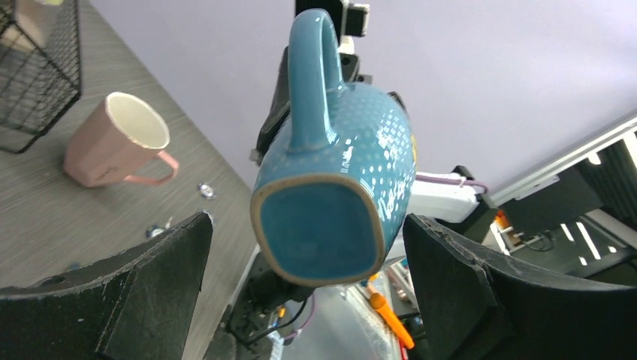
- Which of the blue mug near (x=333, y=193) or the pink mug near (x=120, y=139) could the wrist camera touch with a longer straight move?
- The pink mug
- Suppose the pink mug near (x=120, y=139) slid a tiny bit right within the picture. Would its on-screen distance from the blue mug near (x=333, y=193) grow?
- No
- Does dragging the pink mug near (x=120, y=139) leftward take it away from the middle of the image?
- Yes
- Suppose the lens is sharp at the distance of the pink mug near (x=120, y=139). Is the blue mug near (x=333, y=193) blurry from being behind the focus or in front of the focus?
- In front of the focus
